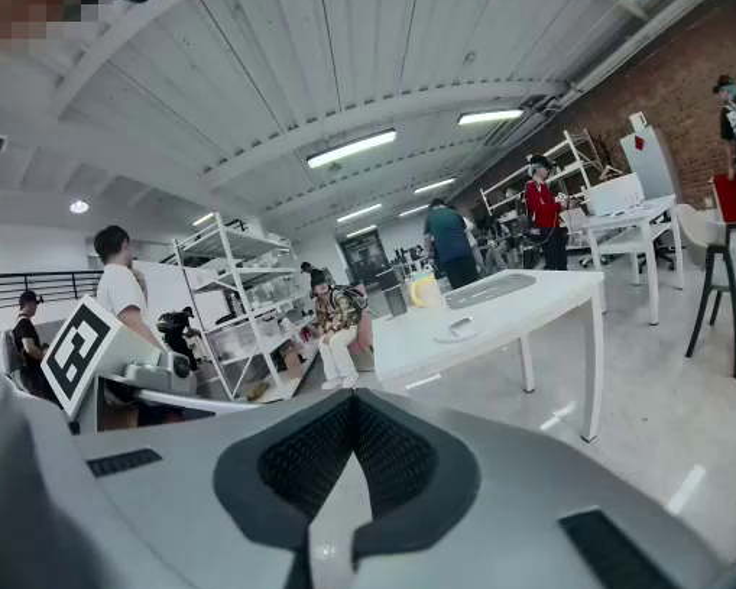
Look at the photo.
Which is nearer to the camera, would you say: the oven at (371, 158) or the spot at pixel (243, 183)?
Not visible.
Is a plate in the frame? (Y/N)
Y.
